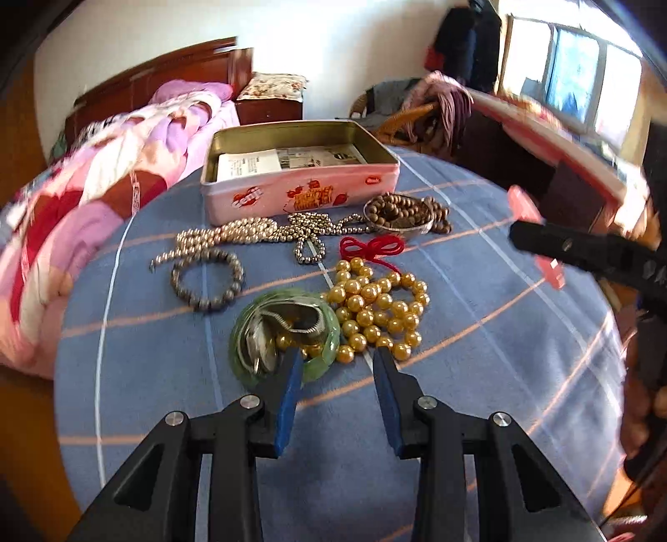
Q: In this photo, does pixel (x=278, y=301) lie less than 30 cm from the point the shot was taken from? True or false?
A: true
Q: Pixel (x=158, y=139) — depth, in cm?
A: roughly 54.9 cm
Q: Depth of pixel (x=341, y=229) minus depth of pixel (x=199, y=286), in cm?
A: roughly 5.0 cm
